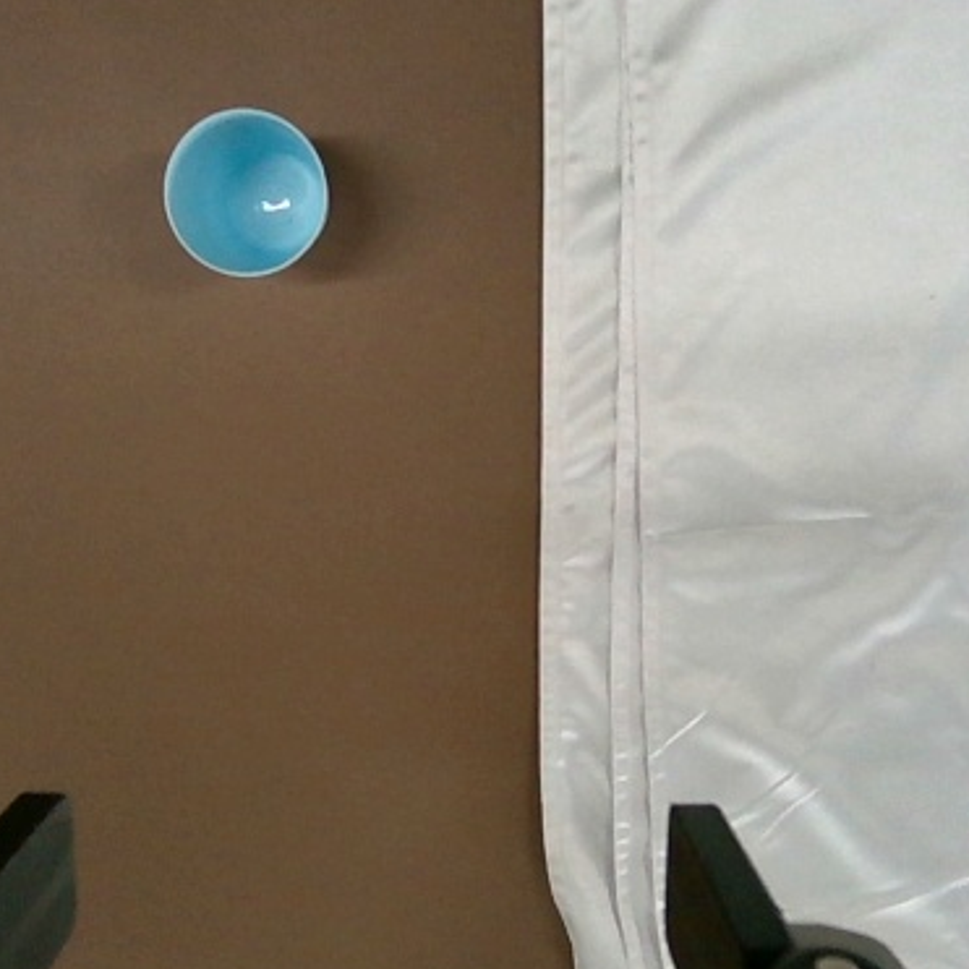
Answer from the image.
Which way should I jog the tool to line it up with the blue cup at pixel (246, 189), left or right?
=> left
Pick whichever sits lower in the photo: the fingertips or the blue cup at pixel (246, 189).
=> the fingertips
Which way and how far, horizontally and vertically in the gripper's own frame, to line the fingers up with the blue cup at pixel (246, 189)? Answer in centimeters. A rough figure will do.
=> 9 centimeters left, then 18 centimeters up
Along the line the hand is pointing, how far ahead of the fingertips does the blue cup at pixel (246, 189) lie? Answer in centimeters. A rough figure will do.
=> 39 centimeters
